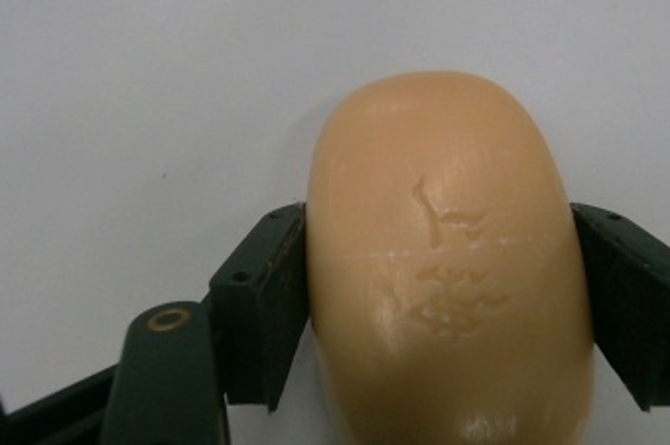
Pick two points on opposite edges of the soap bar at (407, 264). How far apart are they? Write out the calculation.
Actual size ≈ 5.2 cm
Endpoints: (308, 273), (579, 250)
Size in pixels = √((579 − 308)² + (273 − 250)²) = 272 px
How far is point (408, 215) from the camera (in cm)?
7.7
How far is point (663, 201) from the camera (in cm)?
11.6
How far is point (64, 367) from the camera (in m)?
0.10
